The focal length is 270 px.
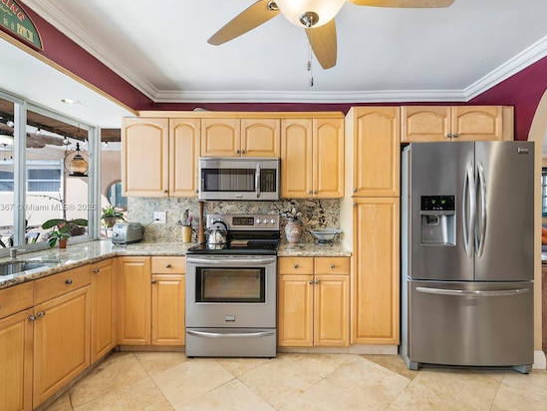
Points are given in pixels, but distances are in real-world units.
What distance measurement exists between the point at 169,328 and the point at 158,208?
1.30m

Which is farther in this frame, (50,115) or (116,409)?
(50,115)

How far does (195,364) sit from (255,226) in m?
1.36

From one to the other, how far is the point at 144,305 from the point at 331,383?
1690 millimetres

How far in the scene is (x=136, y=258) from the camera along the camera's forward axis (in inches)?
97.0

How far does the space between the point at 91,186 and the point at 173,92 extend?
1.37 m

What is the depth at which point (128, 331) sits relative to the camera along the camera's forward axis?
2459 mm

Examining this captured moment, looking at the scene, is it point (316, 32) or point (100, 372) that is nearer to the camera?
point (316, 32)

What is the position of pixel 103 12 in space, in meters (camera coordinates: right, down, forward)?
(-1.14, -1.29, 1.89)

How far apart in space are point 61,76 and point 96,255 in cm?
132

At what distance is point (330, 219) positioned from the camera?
299cm

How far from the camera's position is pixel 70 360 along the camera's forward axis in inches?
77.3

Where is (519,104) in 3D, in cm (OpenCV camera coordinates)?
(215, -88, 227)

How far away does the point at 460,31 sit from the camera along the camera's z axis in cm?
195

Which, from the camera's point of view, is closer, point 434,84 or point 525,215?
point 525,215

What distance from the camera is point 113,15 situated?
192cm

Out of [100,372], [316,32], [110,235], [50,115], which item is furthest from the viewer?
[110,235]

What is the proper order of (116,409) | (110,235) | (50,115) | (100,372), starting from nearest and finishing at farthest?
(116,409), (100,372), (50,115), (110,235)

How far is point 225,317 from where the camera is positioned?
237 centimetres

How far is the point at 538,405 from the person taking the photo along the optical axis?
5.70 feet

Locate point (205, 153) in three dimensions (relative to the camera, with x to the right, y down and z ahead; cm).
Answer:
(-68, -53, 278)

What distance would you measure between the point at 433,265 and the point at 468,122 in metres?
1.29

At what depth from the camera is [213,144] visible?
2.78 metres
